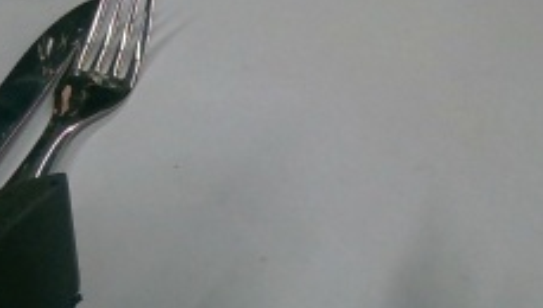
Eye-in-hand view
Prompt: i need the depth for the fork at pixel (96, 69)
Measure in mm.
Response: 180

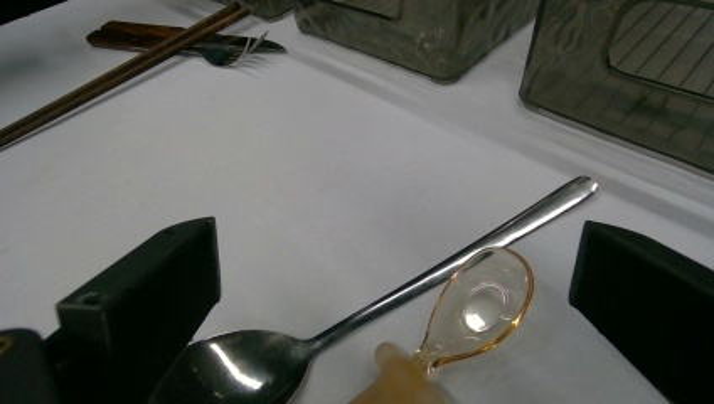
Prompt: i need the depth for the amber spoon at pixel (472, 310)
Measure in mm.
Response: 129

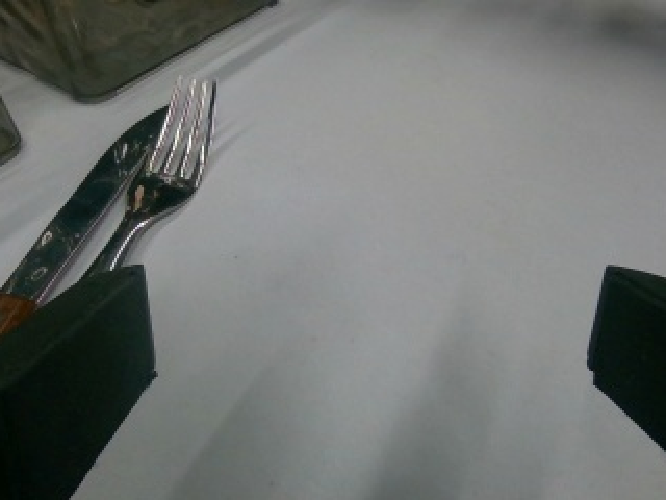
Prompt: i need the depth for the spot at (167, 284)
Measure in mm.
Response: 146

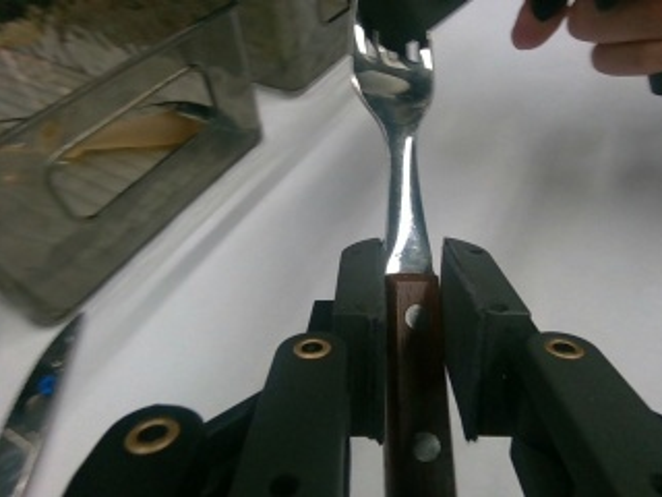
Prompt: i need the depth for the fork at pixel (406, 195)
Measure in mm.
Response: 107

